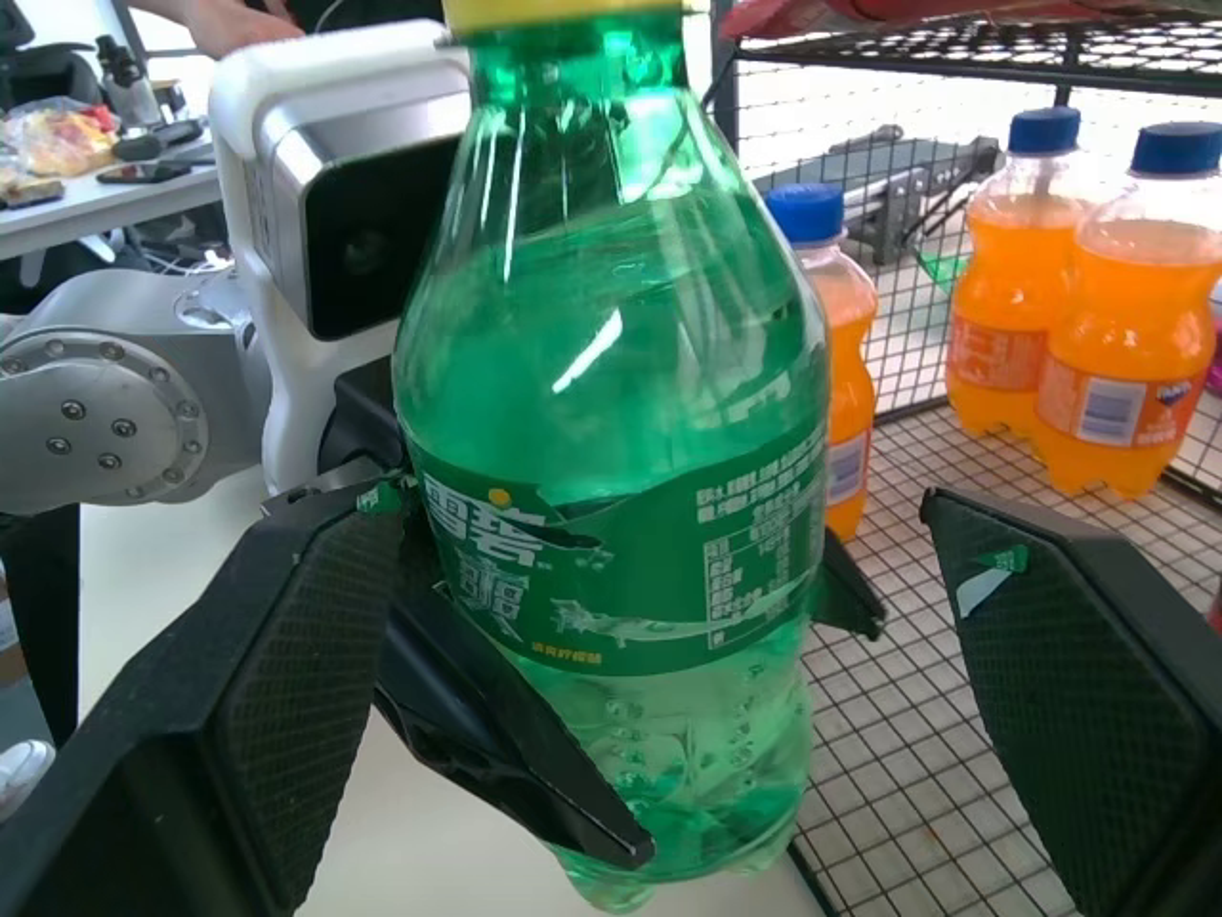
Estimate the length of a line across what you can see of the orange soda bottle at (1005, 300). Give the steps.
Actual size: about 15.7 cm
Edges: (968, 428), (1063, 107)
Apparent size = sqrt((1063 - 968)^2 + (428 - 107)^2) = 335 px
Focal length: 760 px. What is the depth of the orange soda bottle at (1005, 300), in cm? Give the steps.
Depth = focal length * actual size / apparent size = 760 * 15.7 / 335 = 35.6 cm
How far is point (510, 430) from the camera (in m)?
0.093
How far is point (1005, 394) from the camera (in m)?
0.378
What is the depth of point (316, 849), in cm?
7.2
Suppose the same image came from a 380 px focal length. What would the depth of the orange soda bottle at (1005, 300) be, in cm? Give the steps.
Depth = focal length * actual size / apparent size = 380 * 15.7 / 335 = 17.8 cm
